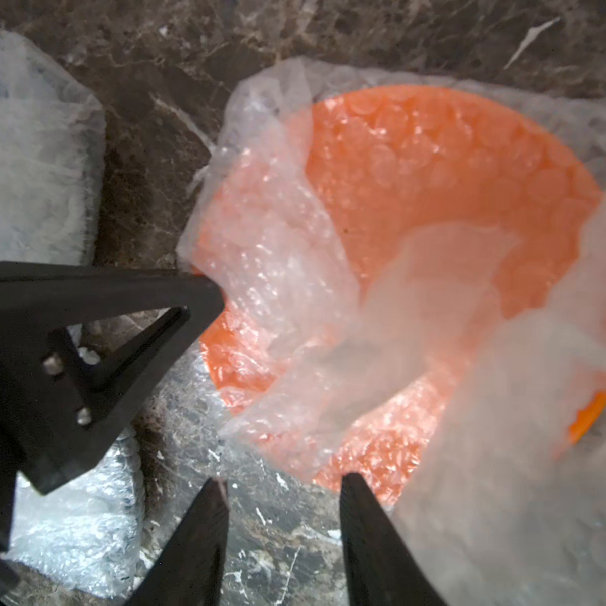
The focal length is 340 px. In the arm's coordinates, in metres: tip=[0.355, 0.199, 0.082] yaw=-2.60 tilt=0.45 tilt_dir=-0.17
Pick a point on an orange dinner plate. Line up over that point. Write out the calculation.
Orange dinner plate: at (446, 172)
Going straight down, the gripper lands at: (337, 389)
Error right in the image ≈ 0.038 m
Error up in the image ≈ 0.086 m
Image right, in the arm's axes = (cos(yaw), sin(yaw)) = (cos(-2.60), sin(-2.60)) = (-0.857, -0.516)
Image up, in the arm's axes = (-sin(yaw), cos(yaw)) = (0.516, -0.857)
Move = error right × image right + error up × image up = 0.038 × (-0.857, -0.516) + 0.086 × (0.516, -0.857) = (0.012, -0.093) m
New position = tip + move = (0.355, 0.199) + (0.012, -0.093) = (0.367, 0.106) m
Distance to move = √(0.012² + (-0.093)²) = 0.094 m
Lined up before moving (within 0.02 m)? 0.094 ≥ 0.02, so no
